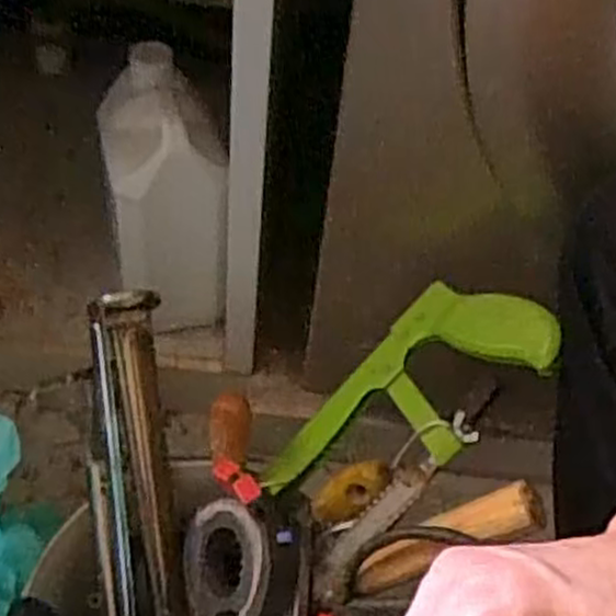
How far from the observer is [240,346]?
2.505ft

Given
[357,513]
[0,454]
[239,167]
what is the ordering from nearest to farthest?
[0,454], [357,513], [239,167]

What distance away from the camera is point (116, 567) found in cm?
56.0

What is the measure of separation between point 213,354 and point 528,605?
1.877 feet

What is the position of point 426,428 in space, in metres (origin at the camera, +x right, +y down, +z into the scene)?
(0.075, 0.076, 0.529)

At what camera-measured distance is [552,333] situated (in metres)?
0.493

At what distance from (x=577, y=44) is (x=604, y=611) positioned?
0.439m

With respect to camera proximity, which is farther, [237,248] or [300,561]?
[237,248]

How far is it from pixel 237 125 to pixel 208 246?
0.407 feet

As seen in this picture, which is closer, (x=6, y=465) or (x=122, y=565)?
(x=6, y=465)

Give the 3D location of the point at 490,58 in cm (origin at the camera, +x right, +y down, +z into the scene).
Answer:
(12.2, -16.6, 55.7)

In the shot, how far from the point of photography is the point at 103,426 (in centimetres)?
57.4

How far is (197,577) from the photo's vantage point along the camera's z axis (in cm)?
56.5

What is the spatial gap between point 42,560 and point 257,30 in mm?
380

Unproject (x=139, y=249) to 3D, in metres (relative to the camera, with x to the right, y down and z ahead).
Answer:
(-0.143, -0.050, 0.704)

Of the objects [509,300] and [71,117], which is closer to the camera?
[509,300]

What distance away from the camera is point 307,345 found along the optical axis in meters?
0.768

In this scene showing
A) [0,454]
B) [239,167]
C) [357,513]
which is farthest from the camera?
[239,167]

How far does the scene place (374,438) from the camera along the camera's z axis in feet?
2.501

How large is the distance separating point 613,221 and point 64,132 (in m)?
0.470

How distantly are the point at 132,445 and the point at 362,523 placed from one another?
0.175 metres

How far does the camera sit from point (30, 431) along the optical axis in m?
0.762

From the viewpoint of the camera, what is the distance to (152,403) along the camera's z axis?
0.618 metres
